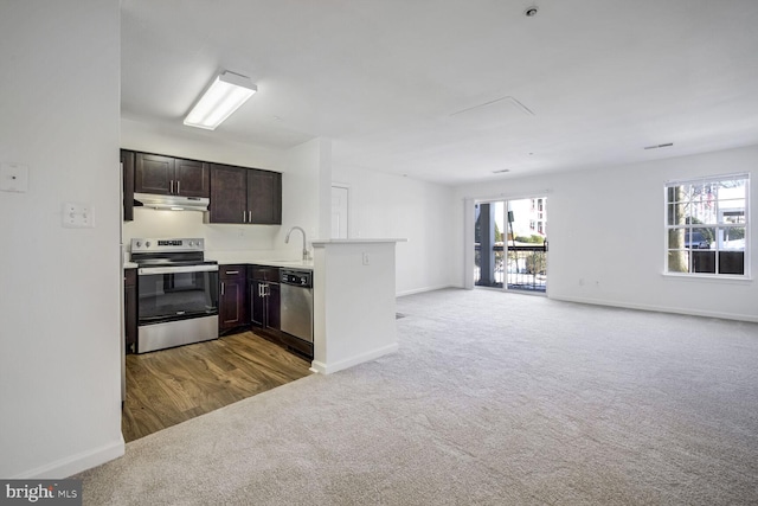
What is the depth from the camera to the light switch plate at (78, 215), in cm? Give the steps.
Opposite edges: (62, 215), (94, 215)
Physical size across the view ≈ 15.5 cm
Apparent size = 94 - 62 = 32 px
Focal length ≈ 340 px
Depth = focal length · physical size / apparent size = 340 · 15.5 / 32 = 164.7 cm
